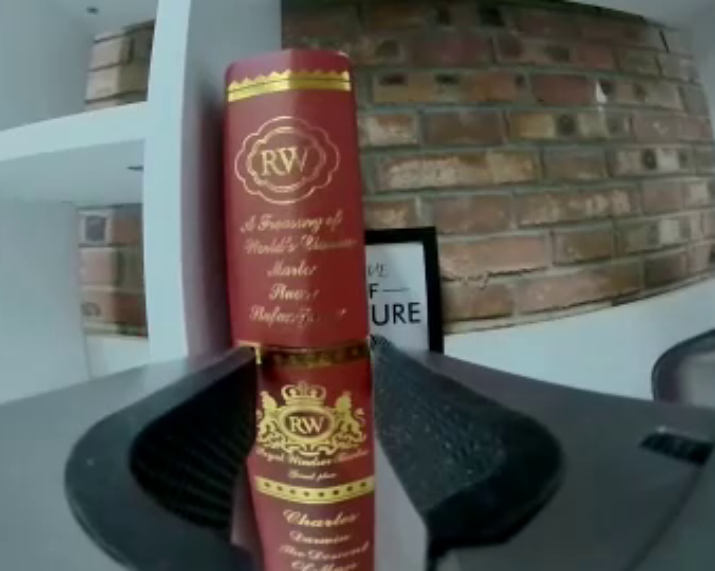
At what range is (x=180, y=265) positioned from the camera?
9.7cm

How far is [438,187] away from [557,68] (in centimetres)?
28.0

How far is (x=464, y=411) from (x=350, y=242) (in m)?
0.062

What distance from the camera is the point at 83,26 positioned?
22.5cm

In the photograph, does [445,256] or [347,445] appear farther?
[445,256]

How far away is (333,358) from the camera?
0.112 metres

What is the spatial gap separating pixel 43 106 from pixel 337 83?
0.373 m

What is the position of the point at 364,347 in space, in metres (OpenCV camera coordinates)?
(0.003, 0.025, 0.133)

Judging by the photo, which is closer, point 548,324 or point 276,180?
point 276,180

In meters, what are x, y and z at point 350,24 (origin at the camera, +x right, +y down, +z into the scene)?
(0.001, -0.361, 0.350)

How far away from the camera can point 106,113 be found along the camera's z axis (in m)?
0.084

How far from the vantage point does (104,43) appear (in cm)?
32.4

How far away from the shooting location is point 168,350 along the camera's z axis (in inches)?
3.97

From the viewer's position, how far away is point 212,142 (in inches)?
4.42

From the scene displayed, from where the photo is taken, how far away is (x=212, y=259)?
0.390 ft

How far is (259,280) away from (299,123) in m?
0.054
